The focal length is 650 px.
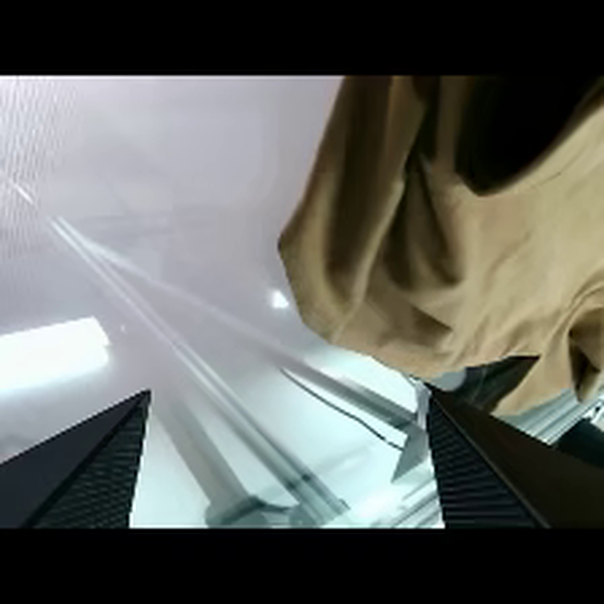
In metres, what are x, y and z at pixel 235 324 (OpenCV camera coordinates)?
(-0.017, 0.005, 0.234)

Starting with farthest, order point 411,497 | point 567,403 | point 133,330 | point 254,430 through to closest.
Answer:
point 567,403 → point 411,497 → point 254,430 → point 133,330

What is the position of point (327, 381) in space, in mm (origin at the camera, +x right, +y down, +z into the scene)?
(21, 33, 304)

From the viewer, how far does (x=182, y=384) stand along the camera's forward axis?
233mm

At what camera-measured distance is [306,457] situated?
0.338 meters

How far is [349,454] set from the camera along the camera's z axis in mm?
375

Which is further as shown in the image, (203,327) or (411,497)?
(411,497)

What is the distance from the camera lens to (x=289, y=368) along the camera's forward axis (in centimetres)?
27.5

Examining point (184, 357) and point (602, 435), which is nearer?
point (184, 357)

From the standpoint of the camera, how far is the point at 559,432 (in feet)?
2.357

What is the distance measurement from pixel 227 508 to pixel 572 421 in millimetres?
545

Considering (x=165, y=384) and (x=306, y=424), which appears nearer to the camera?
(x=165, y=384)

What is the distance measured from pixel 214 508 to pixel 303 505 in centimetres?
8.4

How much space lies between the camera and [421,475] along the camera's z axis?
1.615ft

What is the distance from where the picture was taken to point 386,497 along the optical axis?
0.467m

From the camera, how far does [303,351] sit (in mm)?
275

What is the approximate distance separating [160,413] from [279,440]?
3.51 inches

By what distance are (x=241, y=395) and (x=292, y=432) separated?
0.060 m

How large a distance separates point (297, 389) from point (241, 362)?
49 mm

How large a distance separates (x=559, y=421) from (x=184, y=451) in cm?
57.0

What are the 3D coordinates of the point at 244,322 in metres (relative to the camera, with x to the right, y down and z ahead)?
(-0.014, 0.004, 0.236)

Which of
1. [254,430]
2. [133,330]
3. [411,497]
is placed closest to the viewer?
[133,330]

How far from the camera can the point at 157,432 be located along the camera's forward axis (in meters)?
0.239
